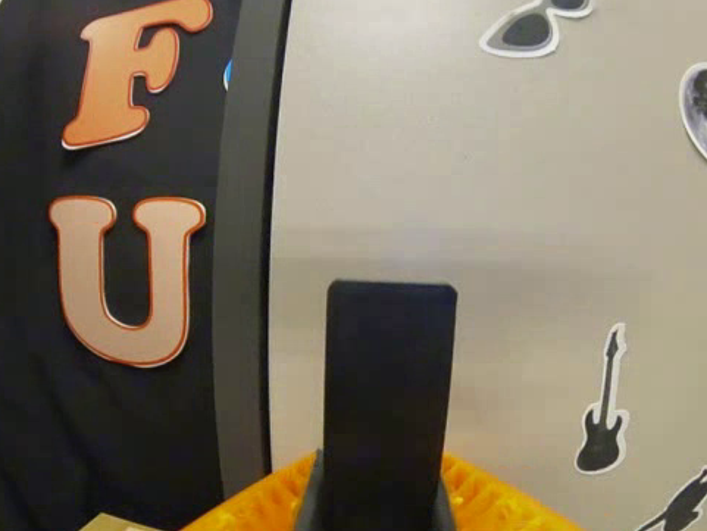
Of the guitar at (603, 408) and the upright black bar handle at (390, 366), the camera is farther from the guitar.
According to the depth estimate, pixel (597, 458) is 13.9 cm from the camera.
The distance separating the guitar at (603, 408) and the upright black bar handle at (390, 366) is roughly 8.4 cm.
